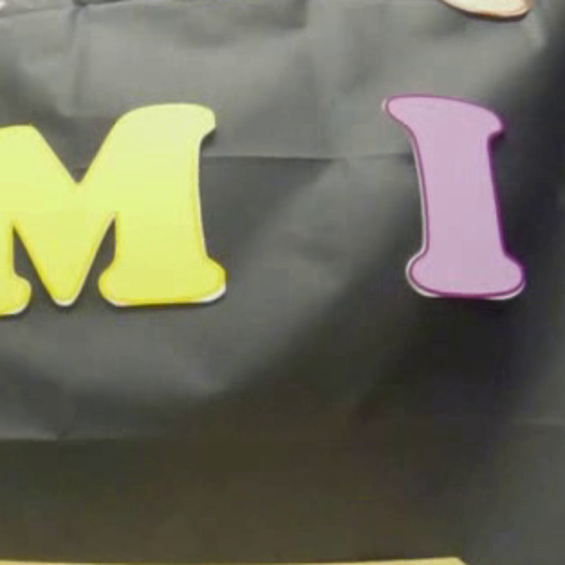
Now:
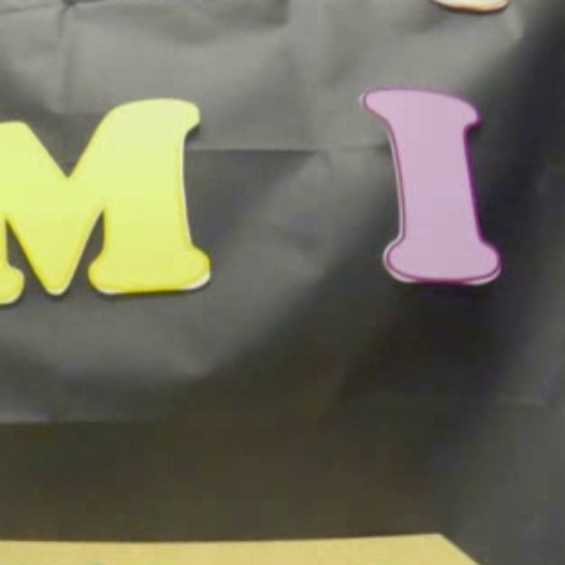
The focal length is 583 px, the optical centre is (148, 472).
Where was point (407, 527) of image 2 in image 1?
[424, 552]
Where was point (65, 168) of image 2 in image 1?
[76, 174]
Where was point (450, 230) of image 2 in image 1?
[473, 242]
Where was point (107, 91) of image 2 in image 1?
[119, 95]
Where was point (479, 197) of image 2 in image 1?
[502, 209]
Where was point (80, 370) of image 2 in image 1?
[89, 385]
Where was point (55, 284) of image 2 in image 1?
[63, 295]
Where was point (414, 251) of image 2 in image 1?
[437, 265]
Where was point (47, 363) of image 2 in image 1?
[55, 378]
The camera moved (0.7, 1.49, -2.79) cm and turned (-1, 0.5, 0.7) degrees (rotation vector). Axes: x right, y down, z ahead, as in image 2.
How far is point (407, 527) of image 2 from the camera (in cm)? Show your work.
In image 1: (424, 552)
Lens distortion: too large to triangulate
Depth ≈ 70.5 cm
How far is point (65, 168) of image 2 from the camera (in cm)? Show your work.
In image 1: (76, 174)
Lens distortion: too large to triangulate
Depth ≈ 68.1 cm
